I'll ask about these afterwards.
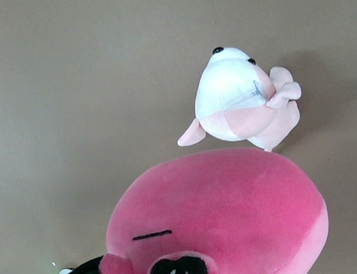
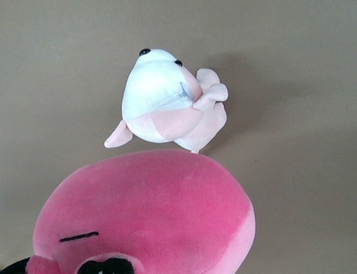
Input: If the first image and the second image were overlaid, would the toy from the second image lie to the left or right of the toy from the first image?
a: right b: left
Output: b
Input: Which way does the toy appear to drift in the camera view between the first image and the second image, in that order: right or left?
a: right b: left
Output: b
